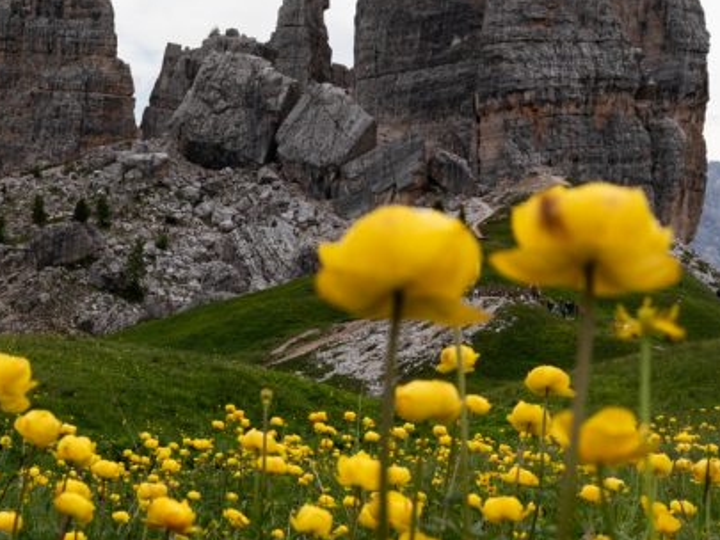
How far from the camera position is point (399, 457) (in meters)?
5.44

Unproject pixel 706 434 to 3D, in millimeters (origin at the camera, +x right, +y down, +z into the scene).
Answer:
(4139, 1986, 12023)

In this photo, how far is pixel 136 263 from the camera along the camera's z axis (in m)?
72.6

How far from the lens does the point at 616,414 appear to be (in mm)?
1755

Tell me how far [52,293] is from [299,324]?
27335 millimetres

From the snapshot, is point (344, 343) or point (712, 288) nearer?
point (344, 343)

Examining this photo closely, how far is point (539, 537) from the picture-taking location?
473cm

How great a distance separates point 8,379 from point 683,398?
24253mm

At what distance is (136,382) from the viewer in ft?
60.1

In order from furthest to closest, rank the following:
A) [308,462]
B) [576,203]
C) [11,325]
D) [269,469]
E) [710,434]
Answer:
1. [11,325]
2. [710,434]
3. [308,462]
4. [269,469]
5. [576,203]

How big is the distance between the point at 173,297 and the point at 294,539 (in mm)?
69215

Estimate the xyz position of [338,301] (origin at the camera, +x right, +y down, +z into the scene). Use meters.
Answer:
(-0.04, 0.05, 1.64)

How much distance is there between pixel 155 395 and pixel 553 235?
17094 mm

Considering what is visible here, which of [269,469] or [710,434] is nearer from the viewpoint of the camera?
[269,469]

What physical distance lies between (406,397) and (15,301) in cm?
7273

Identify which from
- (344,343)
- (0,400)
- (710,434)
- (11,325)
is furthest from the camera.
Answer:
(11,325)

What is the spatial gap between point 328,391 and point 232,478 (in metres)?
11.9

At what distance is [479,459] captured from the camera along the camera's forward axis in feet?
23.5

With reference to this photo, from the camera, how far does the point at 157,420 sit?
16.5 m

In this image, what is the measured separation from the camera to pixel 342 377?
3520 cm

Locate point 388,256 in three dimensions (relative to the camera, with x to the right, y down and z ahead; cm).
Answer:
(4, -2, 145)

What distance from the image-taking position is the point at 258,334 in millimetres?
50729

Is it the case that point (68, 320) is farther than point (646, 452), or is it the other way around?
point (68, 320)
